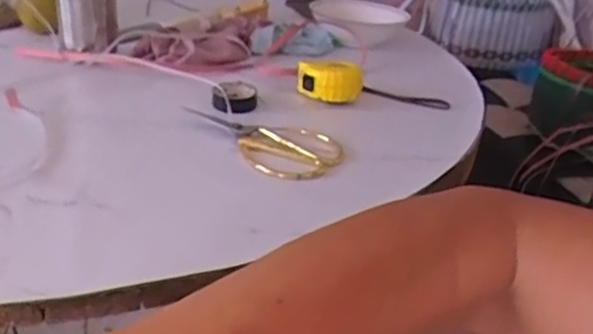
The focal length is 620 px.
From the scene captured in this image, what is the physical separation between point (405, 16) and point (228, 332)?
2.552 ft

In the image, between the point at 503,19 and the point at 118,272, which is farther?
the point at 503,19

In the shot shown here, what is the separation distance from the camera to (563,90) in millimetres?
1217

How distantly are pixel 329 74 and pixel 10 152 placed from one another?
1.130 feet

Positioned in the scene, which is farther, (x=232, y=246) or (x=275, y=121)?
(x=275, y=121)

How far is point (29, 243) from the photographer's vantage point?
1.472 ft

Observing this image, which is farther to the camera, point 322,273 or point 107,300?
point 107,300

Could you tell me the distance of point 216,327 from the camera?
23.1 centimetres

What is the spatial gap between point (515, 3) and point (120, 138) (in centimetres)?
124.7

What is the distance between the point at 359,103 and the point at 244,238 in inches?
12.75

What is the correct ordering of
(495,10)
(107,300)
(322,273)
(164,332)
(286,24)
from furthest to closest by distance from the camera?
(495,10), (286,24), (107,300), (322,273), (164,332)

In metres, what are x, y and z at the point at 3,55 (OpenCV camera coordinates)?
(-0.391, -0.148, 0.834)

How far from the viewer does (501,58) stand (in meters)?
1.63

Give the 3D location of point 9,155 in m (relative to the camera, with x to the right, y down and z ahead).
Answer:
(-0.258, -0.011, 0.560)

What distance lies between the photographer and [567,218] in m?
0.29

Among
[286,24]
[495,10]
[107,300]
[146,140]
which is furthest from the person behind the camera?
[495,10]

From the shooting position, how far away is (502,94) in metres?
1.49

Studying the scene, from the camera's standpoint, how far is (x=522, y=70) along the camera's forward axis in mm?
1647

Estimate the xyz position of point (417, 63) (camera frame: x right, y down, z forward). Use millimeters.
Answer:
(179, -152, 917)

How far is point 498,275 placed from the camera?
26.8 cm

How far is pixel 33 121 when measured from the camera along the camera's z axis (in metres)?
0.63

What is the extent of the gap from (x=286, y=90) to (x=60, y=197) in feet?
1.08
